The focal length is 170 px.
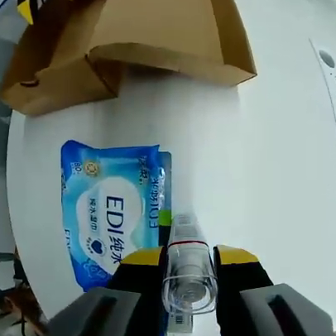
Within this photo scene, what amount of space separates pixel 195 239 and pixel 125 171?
8.6 centimetres

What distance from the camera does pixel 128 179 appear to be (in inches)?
6.12

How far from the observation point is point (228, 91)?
0.612 ft

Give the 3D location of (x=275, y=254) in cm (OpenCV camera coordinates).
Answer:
(13.5, 11.2, 17.3)

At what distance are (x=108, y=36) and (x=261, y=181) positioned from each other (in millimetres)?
220

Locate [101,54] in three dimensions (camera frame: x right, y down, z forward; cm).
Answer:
(-5.6, -9.0, 11.1)

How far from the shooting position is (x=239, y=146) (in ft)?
0.601

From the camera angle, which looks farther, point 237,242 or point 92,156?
point 237,242

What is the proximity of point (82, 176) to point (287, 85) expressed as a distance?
278 millimetres

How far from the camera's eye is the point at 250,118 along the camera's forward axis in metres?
0.183

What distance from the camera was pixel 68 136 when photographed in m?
0.205

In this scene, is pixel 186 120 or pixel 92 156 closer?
pixel 92 156

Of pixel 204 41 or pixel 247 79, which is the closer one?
pixel 247 79

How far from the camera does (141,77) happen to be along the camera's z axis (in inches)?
7.79

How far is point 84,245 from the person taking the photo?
0.163 meters

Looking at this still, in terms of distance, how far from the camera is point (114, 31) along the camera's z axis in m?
0.120

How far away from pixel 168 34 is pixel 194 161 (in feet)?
0.475

